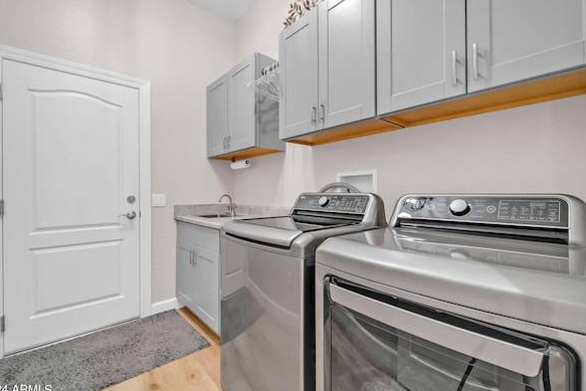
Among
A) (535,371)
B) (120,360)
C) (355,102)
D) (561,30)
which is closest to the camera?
(535,371)

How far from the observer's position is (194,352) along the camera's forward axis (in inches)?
75.6

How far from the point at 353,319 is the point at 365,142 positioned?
1.18 metres

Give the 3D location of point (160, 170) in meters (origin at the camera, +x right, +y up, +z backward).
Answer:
(-1.26, 0.24, -2.59)

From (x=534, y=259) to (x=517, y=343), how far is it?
215mm

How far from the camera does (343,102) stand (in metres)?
1.39

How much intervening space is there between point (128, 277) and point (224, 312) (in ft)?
4.86

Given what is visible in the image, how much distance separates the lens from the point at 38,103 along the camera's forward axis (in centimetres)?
203

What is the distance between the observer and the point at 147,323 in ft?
7.72

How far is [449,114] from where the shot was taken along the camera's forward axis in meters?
1.27

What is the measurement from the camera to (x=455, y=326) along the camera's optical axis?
1.91ft

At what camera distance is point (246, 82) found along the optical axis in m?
2.21

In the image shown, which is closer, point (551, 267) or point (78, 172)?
point (551, 267)

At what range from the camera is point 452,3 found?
3.21 feet

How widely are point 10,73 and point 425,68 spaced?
2699mm

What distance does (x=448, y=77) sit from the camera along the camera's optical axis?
39.5 inches

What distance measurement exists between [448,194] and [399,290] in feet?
2.06

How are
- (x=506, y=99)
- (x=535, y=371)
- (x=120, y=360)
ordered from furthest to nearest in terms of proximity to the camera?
1. (x=120, y=360)
2. (x=506, y=99)
3. (x=535, y=371)

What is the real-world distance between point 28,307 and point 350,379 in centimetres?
240

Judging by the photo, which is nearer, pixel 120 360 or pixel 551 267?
pixel 551 267

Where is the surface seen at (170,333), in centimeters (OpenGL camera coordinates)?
(-98, -111, -218)

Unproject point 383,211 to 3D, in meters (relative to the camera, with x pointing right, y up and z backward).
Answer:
(0.46, -0.08, -1.34)
